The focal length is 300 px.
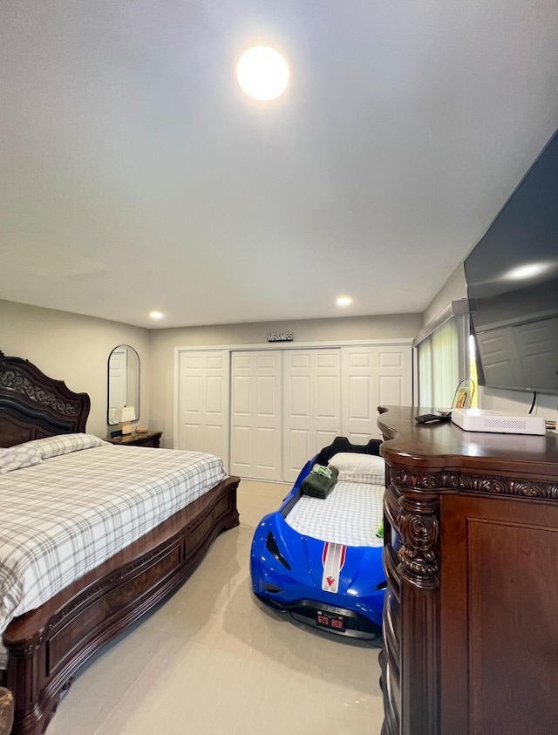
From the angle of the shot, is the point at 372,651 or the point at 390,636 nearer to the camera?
the point at 390,636

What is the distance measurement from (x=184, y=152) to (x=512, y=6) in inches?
39.5

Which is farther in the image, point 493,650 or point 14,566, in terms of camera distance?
point 14,566

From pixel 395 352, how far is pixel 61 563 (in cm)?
399

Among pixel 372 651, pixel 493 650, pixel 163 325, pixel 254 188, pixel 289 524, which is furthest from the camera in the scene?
pixel 163 325

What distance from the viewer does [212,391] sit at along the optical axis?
197 inches

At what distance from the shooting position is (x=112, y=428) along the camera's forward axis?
4602 mm

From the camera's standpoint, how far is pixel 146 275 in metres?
2.56

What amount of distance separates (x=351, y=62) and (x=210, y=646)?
8.81ft

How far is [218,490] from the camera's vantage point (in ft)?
10.0

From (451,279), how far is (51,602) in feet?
11.1

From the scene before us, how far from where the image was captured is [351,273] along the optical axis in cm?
251

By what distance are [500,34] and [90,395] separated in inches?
196

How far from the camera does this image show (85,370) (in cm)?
423

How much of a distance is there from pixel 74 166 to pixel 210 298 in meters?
2.06

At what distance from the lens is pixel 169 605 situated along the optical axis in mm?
2094

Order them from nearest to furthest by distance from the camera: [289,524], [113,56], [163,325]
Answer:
1. [113,56]
2. [289,524]
3. [163,325]

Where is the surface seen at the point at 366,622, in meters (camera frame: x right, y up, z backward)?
(0.51, -1.48, -1.74)

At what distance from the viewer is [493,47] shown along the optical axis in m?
0.76

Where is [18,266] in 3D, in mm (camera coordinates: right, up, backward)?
(-2029, 789, -2334)

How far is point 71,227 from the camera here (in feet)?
5.68

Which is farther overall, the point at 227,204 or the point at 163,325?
the point at 163,325

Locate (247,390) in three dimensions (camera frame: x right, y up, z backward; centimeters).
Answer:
(-52, -37, -486)
